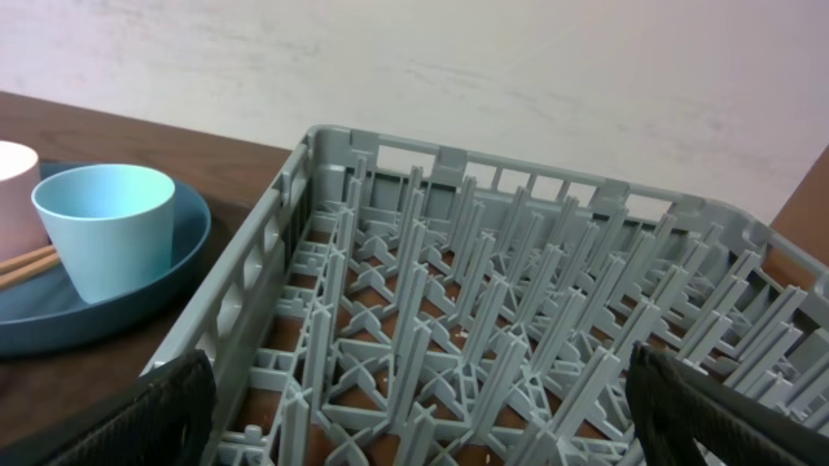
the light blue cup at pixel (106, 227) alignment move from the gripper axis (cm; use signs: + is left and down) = 18.1, 2.9
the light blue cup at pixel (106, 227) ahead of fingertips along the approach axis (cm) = 15.2
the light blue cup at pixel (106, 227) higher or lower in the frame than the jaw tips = higher
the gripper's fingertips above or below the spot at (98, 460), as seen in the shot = above
